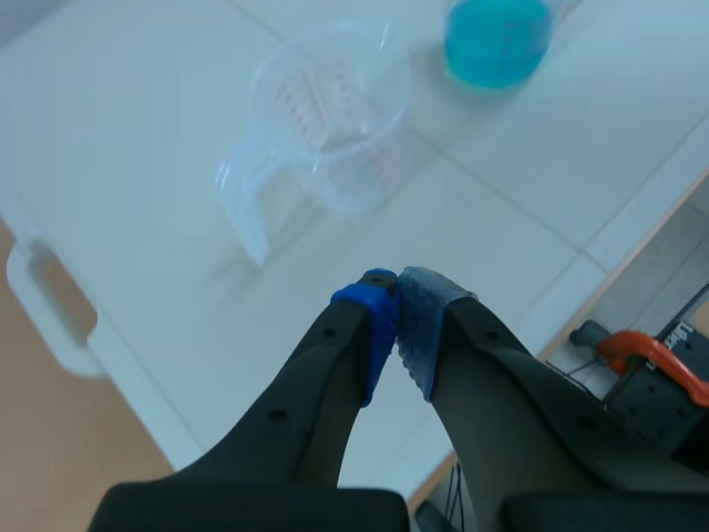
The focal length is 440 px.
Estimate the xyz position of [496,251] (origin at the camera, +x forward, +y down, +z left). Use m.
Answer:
(0.288, -0.016, -0.092)

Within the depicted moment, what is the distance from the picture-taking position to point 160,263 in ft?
1.058

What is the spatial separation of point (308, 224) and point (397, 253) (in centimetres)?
6.9

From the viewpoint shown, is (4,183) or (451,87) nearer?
(451,87)

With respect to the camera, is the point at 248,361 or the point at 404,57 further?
the point at 404,57

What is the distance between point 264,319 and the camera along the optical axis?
29.5 cm

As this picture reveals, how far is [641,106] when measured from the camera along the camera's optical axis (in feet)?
1.013

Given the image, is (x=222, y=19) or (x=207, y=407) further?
(x=222, y=19)

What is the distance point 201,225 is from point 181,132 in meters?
0.095

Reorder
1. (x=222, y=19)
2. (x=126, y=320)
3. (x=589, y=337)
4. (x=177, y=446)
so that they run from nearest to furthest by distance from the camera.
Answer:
(x=177, y=446) < (x=126, y=320) < (x=222, y=19) < (x=589, y=337)

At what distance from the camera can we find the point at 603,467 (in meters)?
0.058

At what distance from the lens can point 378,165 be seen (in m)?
0.265

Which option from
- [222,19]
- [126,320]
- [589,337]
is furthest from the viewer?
[589,337]

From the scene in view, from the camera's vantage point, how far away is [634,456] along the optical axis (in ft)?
0.201

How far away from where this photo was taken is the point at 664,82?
0.313 metres

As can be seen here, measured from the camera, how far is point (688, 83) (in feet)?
1.016

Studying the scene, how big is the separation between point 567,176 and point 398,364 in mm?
174

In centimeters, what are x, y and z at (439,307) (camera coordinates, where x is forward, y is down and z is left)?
(10.6, 0.8, -2.0)

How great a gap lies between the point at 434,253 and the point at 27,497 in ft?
1.425

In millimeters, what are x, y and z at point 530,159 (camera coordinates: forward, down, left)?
(308, -82, -122)

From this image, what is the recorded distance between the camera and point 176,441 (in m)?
0.272

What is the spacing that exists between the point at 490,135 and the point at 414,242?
0.332 feet

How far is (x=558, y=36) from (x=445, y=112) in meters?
0.114
